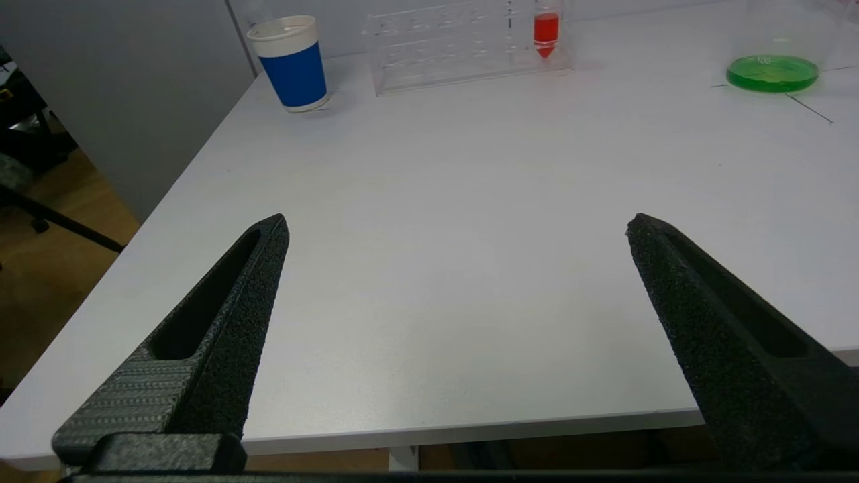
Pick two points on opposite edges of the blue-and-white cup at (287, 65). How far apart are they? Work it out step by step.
Actual size ≈ 6.5 cm
Edges: (265, 69), (321, 59)
Size in pixels = √((321 − 265)² + (69 − 59)²) = 57 px
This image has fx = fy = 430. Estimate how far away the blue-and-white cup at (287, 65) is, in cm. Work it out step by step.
Distance = focal length × actual size / size in pixels = 430 × 6.5 / 57 = 49.0 cm
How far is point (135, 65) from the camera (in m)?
0.735
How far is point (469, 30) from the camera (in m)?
0.575
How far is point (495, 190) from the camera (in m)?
0.353
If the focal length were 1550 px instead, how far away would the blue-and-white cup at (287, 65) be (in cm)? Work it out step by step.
Distance = focal length × actual size / size in pixels = 1550 × 6.5 / 57 = 176.8 cm
